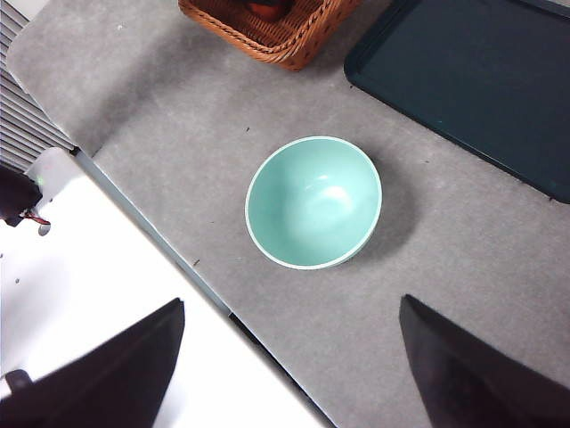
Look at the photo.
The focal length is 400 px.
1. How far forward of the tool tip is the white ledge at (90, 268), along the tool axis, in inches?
12
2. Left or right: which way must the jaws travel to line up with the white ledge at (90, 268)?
left
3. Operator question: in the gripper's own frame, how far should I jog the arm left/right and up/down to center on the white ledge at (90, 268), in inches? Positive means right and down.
[-9, 6]
